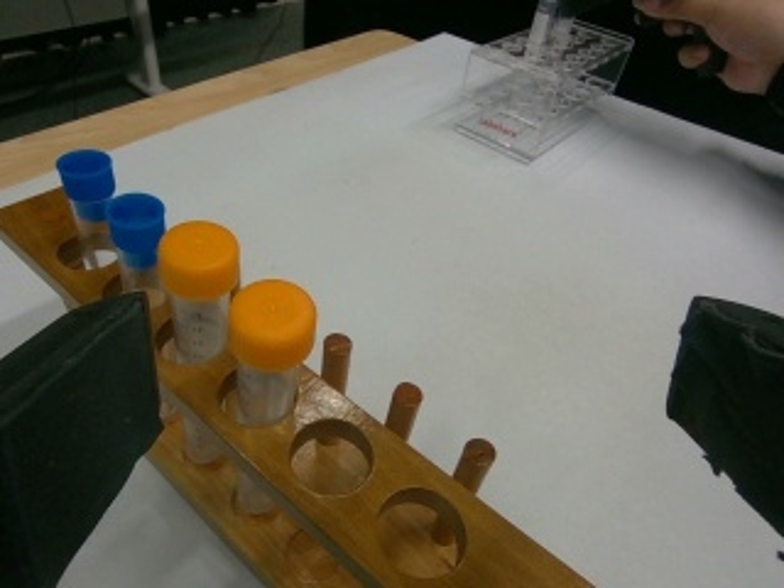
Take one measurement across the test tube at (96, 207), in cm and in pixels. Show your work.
Real span ≈ 3.5 cm
Edge pixels: (80, 151), (108, 250)
Span in pixels = √((108 - 80)² + (250 - 151)²) = 103 px
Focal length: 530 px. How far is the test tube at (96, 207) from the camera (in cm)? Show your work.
Distance from the camera = focal length × real span / span in pixels = 530 × 3.5 / 103 = 18.0 cm
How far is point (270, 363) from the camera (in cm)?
12.6
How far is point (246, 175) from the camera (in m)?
0.39
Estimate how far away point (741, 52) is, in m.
0.41
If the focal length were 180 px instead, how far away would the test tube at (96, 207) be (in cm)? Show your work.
Distance from the camera = focal length × real span / span in pixels = 180 × 3.5 / 103 = 6.1 cm
